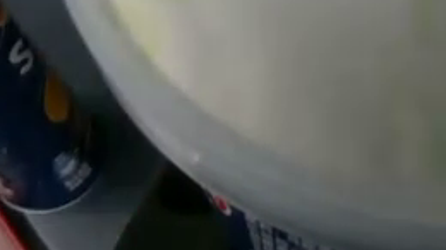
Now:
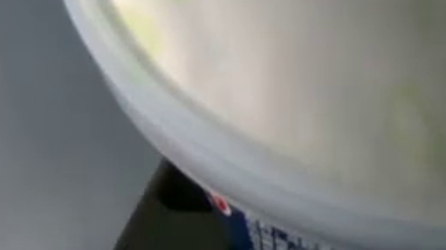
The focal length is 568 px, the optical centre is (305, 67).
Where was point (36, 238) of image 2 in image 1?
hidden
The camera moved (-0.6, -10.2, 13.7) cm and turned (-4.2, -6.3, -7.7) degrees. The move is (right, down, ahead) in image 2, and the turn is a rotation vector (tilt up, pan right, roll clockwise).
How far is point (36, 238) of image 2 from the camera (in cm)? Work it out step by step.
Same point in image 1: hidden, so can't triangulate
Depth by eye ~ 24.2 cm
